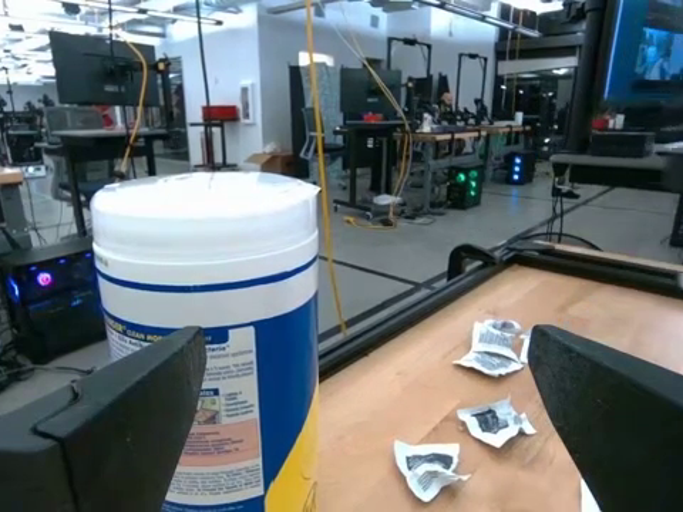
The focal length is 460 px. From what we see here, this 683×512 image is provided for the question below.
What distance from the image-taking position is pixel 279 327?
0.644ft

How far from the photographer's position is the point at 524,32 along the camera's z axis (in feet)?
17.652

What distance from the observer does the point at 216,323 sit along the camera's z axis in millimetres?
183

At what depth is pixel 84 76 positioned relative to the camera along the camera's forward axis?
2.083 metres

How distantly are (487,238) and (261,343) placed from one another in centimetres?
394.0

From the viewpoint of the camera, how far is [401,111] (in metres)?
4.395

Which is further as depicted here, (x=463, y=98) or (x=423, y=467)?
(x=463, y=98)

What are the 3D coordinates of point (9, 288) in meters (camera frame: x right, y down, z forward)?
(-1.381, 0.133, 1.840)

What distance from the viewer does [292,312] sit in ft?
0.656

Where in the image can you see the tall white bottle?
(207, 327)

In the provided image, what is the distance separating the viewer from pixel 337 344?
1.534 feet

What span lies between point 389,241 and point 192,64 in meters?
3.526

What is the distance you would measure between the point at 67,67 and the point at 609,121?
2111 millimetres

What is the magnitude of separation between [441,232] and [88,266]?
2867 millimetres

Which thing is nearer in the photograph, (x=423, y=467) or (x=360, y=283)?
(x=423, y=467)

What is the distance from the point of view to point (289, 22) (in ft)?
19.194

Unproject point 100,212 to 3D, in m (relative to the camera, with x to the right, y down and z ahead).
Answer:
(-0.098, -0.018, 0.182)

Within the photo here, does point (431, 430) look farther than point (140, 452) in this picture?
Yes
